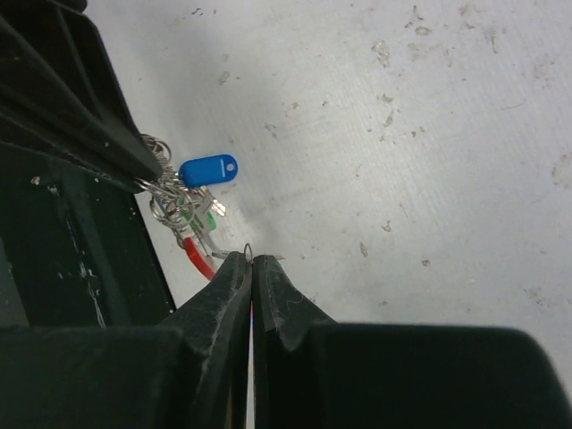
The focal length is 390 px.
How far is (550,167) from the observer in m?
0.279

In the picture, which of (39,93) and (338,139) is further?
(338,139)

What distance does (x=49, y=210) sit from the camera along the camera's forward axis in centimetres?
32.7

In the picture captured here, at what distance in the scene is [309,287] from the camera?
0.979 ft

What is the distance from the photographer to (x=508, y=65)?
0.931ft

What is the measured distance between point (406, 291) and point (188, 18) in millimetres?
278

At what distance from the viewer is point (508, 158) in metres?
0.283

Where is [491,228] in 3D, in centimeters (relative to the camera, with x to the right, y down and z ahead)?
(14.5, 1.0, 28.3)

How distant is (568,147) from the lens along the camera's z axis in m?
0.278

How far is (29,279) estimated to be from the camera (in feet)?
1.078

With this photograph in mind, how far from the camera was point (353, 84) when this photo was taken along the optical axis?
0.297 m

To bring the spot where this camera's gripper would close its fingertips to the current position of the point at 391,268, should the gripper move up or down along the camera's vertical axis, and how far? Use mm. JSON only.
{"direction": "down", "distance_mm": 22}

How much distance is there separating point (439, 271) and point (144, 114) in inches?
10.35

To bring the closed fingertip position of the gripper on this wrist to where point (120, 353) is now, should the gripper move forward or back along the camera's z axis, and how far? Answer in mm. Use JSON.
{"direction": "back", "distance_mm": 117}

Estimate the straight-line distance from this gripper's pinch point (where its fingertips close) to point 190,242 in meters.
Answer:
0.063

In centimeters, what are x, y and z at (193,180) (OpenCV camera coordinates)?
(-7.4, -2.7, 30.5)

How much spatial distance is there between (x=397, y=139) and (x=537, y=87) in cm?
10.0

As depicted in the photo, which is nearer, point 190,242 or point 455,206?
point 190,242

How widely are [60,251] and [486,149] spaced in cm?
35.1

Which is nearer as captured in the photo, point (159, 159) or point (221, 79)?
point (159, 159)

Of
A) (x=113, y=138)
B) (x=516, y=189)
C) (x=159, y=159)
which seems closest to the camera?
(x=113, y=138)

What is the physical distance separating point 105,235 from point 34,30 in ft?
0.672

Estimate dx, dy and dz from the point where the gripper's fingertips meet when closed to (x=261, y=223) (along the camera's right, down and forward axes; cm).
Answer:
(-0.6, -1.1, 15.5)

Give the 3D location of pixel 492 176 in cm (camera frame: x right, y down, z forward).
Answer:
(14.6, -2.7, 28.4)

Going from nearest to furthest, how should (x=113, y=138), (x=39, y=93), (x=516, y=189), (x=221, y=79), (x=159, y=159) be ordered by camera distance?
1. (x=39, y=93)
2. (x=113, y=138)
3. (x=159, y=159)
4. (x=516, y=189)
5. (x=221, y=79)

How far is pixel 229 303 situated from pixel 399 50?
26.5 centimetres

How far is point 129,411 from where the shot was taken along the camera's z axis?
31mm
